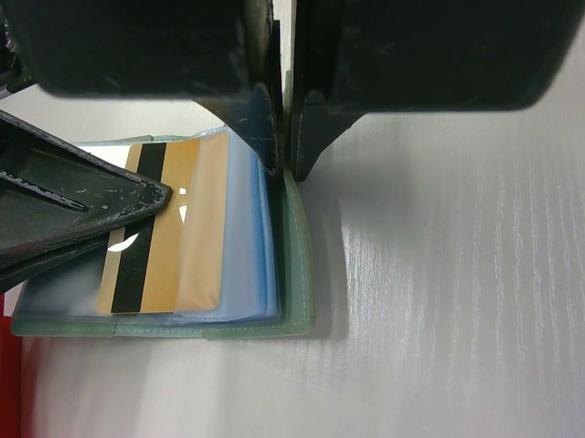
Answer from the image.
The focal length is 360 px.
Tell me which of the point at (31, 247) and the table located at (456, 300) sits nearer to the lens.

I'd say the table located at (456, 300).

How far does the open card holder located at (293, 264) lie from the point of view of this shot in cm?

12.9 cm from the camera.

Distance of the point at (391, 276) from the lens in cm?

The point at (391, 276) sits about 11.7 cm away.

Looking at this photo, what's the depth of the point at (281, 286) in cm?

Looks like 12.9 cm.

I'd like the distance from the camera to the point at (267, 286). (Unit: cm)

Approximately 12.3 cm.

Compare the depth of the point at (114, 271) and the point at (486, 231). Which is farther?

It's the point at (114, 271).

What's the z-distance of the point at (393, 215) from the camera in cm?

Looks like 12.4 cm.

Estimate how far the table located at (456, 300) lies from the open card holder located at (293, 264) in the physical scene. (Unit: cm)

My estimate is 5.4 cm.

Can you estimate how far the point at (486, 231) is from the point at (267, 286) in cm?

It's about 7.2 cm.

